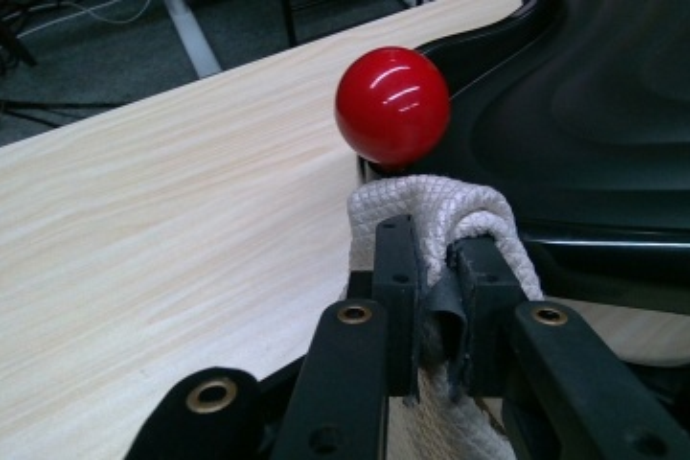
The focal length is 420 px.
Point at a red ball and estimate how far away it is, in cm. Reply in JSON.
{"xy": [391, 106], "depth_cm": 10.7}
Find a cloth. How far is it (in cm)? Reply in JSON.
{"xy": [436, 217], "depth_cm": 9.8}
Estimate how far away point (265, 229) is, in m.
0.255
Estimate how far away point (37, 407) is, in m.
0.199
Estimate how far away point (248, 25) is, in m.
1.375
